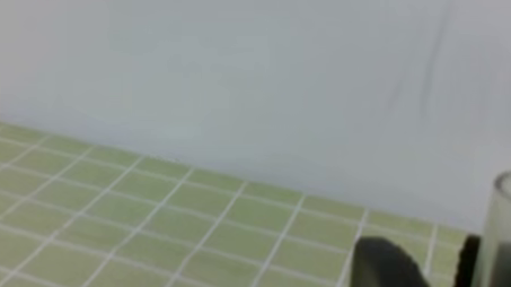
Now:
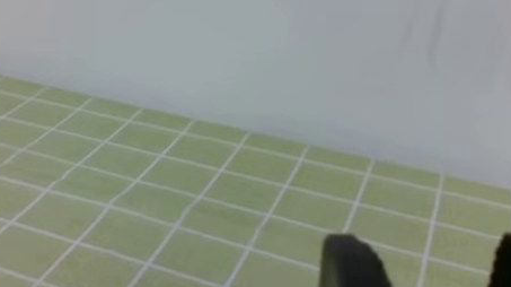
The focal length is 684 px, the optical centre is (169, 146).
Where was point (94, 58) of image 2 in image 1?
[95, 107]
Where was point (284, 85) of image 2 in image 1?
[281, 135]
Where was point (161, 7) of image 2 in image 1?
[161, 60]
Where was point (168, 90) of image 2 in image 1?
[168, 139]
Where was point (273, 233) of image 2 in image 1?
[270, 283]
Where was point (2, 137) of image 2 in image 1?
[5, 186]
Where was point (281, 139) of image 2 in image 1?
[278, 188]
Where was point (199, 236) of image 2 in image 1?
out of view
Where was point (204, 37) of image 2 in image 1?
[203, 89]
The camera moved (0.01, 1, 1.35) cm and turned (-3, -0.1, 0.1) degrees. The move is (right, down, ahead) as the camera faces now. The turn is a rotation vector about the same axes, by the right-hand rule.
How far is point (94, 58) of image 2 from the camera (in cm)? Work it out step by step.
Match in image 1: (95, 107)
Lens distortion: small
Without the rotation = (95, 107) rotated by (3, 0.1, -0.1) degrees = (96, 71)
Shift in y = 71 - 58 = 13 px
Pixels from centre = 71 - 146 = -75 px
Depth = (focal length * move down - pixels from centre * move ahead) / shift = (684 * 1 - (-75) * 1.35) / 13 = (684 - (-101.25)) / 13 = 785.25 / 13 = 60.4 cm
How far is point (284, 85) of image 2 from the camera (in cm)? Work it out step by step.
Match in image 1: (281, 135)
Lens distortion: small
Without the rotation = (281, 135) rotated by (3, 0.1, -0.1) degrees = (282, 99)
Shift in y = 99 - 85 = 14 px
Pixels from centre = 99 - 146 = -47 px
Depth = (focal length * move down - pixels from centre * move ahead) / shift = (684 * 1 - (-47) * 1.35) / 14 = (684 - (-63.45)) / 14 = 747.45 / 14 = 53.4 cm
